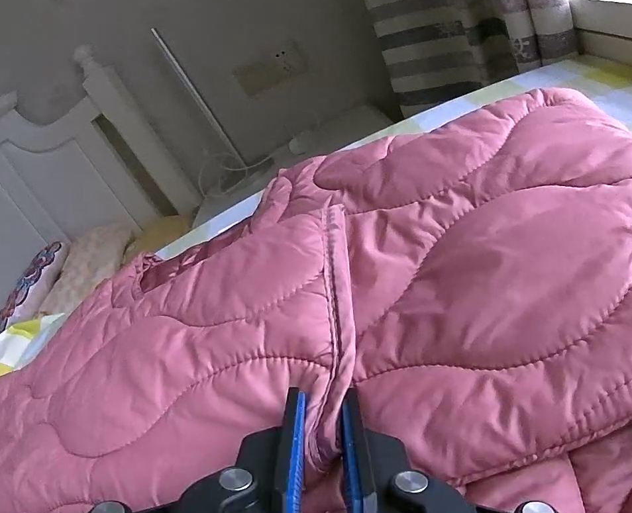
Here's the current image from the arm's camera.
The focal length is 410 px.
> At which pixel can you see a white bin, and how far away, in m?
Not in this picture
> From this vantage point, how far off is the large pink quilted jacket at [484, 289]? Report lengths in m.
0.128
